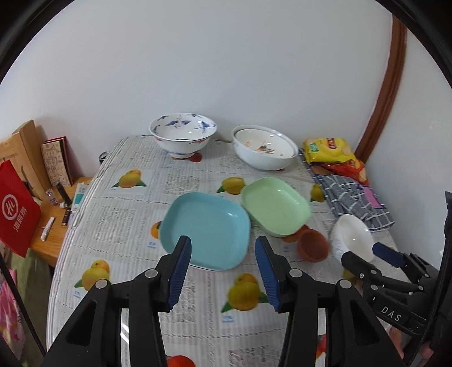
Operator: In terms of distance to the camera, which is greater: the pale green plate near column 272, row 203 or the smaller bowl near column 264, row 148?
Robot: The smaller bowl
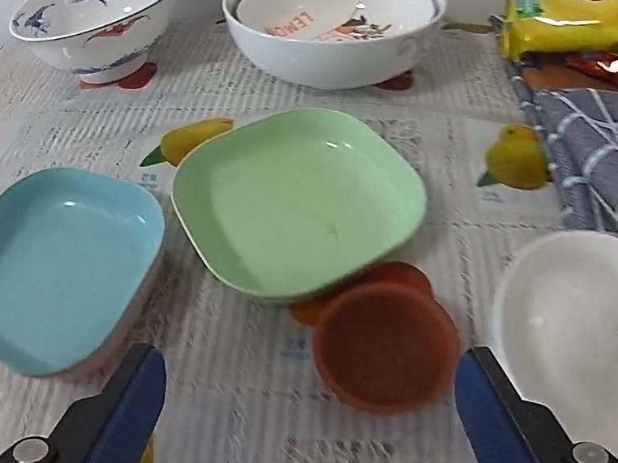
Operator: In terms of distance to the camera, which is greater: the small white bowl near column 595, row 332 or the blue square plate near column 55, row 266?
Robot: The blue square plate
